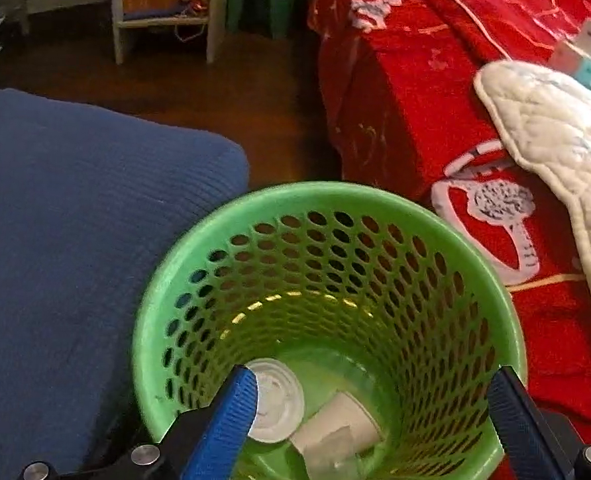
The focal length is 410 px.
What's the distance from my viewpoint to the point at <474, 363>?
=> 11.4 inches
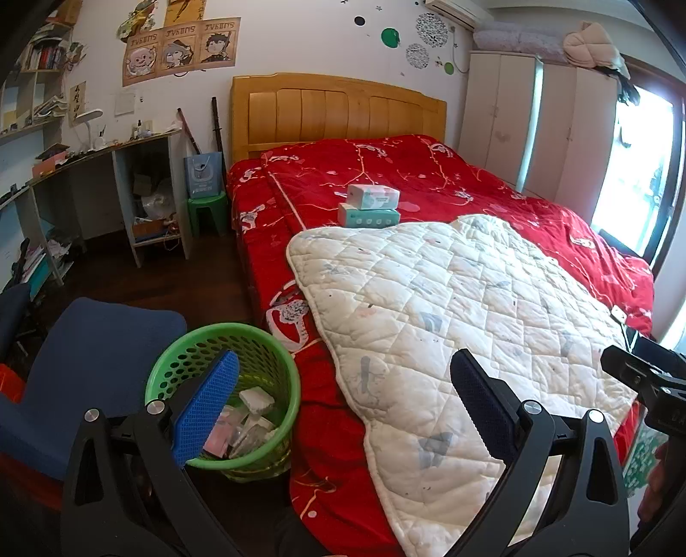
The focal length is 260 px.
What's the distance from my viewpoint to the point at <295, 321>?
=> 18.7 inches
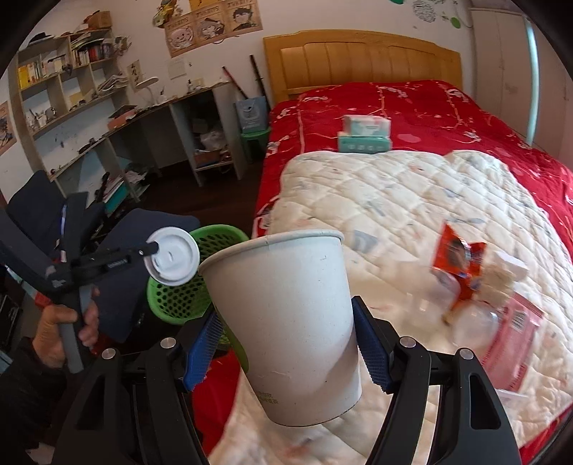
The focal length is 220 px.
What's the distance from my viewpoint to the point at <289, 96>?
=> 57.0 inches
